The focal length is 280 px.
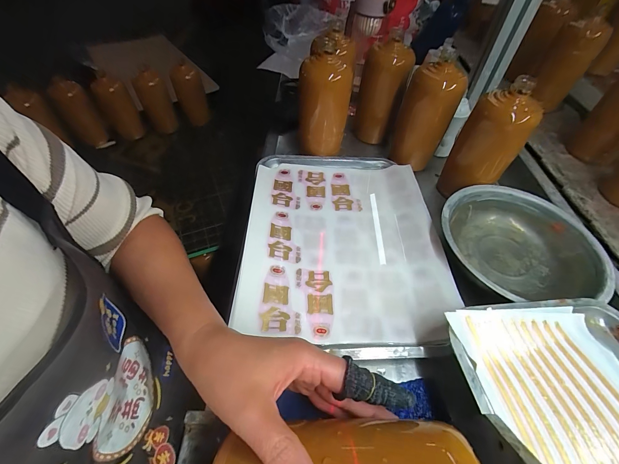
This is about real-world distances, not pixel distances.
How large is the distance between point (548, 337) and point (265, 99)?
32.62 inches

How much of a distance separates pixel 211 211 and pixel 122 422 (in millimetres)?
523

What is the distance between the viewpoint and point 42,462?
0.513ft

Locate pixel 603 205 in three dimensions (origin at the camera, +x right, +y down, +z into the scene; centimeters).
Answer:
(47.2, -4.3, 45.2)

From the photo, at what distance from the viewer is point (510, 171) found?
20.16 inches

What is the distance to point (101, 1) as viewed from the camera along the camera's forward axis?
1.118 m

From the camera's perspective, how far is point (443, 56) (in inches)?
16.12

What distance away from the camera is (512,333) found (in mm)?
285

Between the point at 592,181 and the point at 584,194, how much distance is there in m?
0.049

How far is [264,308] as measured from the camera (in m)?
0.327

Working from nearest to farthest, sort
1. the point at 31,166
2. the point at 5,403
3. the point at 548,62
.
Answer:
the point at 5,403 → the point at 31,166 → the point at 548,62

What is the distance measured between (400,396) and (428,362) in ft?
0.519

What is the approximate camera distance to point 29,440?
0.146 m

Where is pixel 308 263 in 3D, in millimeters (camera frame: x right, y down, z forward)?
(-2, 43, 386)

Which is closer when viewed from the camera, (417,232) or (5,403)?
(5,403)

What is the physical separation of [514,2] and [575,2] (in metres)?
0.390

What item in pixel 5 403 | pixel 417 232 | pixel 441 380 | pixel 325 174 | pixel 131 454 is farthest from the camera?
pixel 325 174

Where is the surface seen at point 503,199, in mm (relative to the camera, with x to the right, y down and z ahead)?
(299, -50, 433)

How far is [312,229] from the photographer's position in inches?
16.68

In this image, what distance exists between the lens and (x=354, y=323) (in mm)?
335

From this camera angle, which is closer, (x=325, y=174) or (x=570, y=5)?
(x=325, y=174)

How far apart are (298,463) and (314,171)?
16.61 inches
